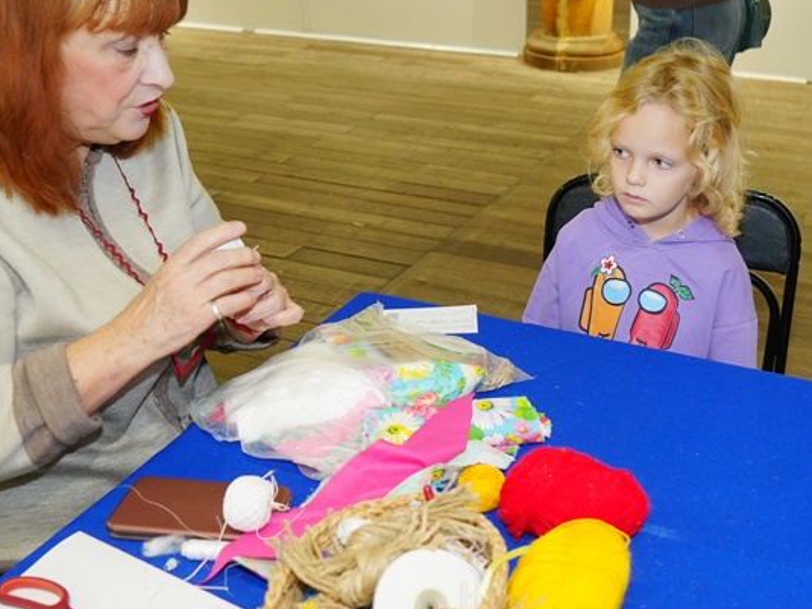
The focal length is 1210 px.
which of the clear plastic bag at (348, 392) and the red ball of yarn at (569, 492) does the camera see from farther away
The clear plastic bag

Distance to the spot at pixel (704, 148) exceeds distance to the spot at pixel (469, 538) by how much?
Roughly 0.66 meters

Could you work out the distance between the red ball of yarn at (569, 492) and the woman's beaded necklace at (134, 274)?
Roughly 0.60 meters

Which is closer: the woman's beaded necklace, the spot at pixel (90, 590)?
The spot at pixel (90, 590)

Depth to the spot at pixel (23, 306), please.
Roughly 1.30 meters

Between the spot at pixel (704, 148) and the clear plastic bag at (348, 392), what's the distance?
Roughly 0.65 meters

